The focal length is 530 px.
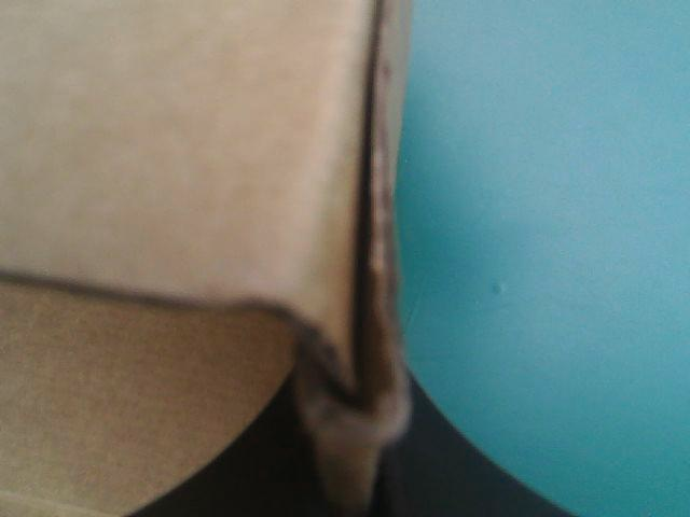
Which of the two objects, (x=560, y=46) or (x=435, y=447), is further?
(x=560, y=46)

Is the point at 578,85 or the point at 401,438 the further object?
the point at 578,85

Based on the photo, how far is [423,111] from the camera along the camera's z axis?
0.725 ft

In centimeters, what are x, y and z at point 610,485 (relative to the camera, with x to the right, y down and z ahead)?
(11.4, 10.7, 22.9)

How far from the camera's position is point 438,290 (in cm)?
22.9

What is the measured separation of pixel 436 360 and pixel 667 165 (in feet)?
0.395

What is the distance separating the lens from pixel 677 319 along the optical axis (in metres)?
0.215

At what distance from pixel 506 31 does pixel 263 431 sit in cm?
18.7

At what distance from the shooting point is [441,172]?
22.3 cm

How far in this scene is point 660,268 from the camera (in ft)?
0.701

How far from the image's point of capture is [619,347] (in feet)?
0.723

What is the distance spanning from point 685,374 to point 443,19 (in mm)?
173

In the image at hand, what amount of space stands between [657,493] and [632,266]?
3.90 inches

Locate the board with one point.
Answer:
(184, 141)

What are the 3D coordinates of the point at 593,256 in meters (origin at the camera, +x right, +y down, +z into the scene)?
(0.101, 0.010, 0.217)

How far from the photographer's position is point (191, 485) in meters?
0.065

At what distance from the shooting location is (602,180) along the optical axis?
0.213 meters
